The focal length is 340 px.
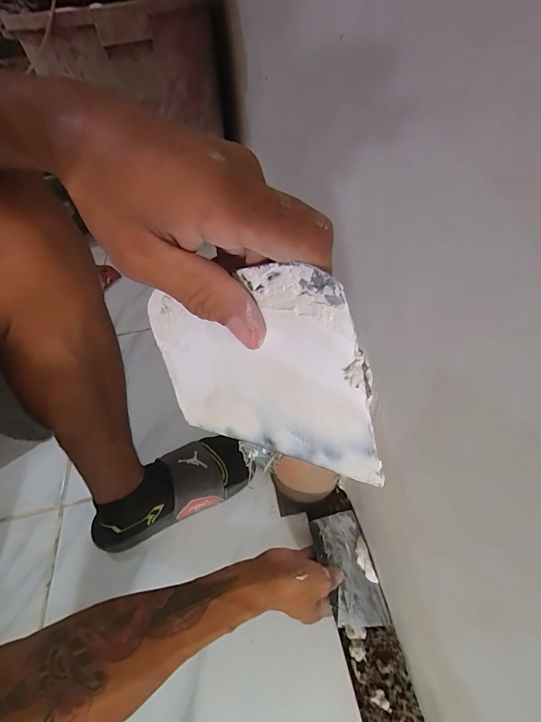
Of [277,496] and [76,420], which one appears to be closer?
[76,420]

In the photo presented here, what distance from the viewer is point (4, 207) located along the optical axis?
0.22m

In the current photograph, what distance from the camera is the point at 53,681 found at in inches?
9.40

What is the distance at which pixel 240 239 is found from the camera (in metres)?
0.12

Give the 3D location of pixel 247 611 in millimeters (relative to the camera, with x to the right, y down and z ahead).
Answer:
(-23, 255, 349)

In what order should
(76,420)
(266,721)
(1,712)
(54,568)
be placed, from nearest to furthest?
(1,712)
(76,420)
(266,721)
(54,568)

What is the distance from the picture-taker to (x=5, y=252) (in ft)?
0.75

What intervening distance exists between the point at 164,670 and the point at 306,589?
0.16 meters

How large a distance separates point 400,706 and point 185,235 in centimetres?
57.0

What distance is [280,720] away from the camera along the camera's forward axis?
395 mm

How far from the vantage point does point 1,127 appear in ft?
0.54

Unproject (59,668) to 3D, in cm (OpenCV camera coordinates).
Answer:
(-15.1, 22.1, 24.5)

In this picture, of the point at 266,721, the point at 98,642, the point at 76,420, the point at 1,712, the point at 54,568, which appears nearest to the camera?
the point at 1,712

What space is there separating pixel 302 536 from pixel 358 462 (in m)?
0.44

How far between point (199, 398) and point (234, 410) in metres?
0.04

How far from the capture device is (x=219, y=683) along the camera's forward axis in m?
0.42

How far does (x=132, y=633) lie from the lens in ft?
0.92

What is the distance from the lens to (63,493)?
0.58 m

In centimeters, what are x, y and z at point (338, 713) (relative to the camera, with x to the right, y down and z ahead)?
(7.9, 40.9, 39.7)

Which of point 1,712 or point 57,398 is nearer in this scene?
point 1,712

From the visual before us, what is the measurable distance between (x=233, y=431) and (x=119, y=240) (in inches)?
4.64
